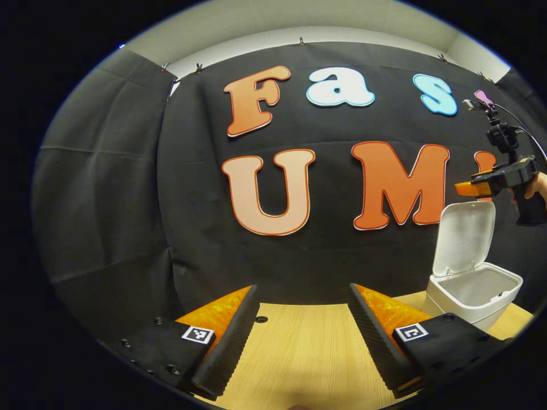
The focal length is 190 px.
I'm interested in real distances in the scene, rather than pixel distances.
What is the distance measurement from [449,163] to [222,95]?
1.858ft

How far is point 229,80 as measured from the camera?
37.4 centimetres

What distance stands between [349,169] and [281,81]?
0.29 meters

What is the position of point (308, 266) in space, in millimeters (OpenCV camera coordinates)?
(67, 139, 339)

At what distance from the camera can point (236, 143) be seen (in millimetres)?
371

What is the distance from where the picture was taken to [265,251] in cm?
36.3

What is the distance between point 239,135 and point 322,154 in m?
0.19

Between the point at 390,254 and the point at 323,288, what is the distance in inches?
6.21

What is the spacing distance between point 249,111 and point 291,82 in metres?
0.12

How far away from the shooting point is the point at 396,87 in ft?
0.84

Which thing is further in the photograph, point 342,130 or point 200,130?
point 200,130

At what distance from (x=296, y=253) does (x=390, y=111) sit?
384mm

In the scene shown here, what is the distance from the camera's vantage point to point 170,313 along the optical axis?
387mm

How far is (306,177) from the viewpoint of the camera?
328 mm

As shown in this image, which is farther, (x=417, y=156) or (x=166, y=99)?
(x=166, y=99)

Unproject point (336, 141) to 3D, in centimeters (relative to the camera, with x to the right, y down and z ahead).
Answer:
(11.3, -13.5, 30.5)

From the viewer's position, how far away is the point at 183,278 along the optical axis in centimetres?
43.0

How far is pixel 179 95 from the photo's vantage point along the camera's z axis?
423mm

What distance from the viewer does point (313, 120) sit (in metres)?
0.31

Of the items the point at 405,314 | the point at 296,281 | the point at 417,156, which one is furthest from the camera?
the point at 296,281

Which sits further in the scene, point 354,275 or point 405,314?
point 354,275

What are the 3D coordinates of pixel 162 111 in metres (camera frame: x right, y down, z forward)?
(-0.380, -0.345, 0.442)

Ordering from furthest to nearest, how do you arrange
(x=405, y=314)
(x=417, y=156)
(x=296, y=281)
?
1. (x=296, y=281)
2. (x=417, y=156)
3. (x=405, y=314)
